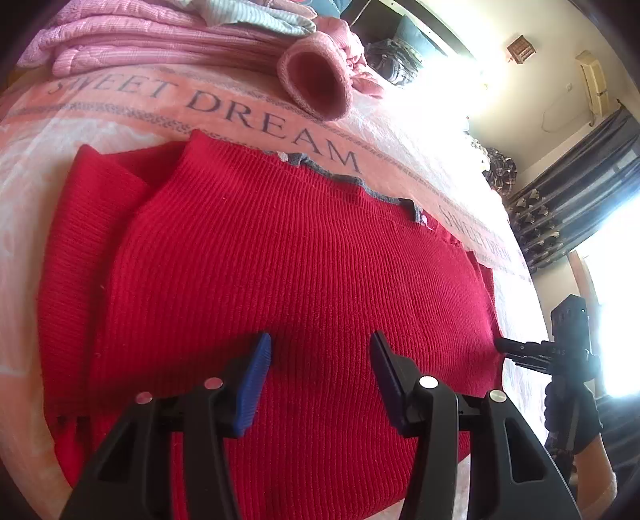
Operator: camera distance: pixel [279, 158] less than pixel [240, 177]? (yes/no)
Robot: No
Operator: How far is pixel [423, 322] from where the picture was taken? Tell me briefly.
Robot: Depth: 18.2 cm.
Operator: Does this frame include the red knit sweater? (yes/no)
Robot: Yes
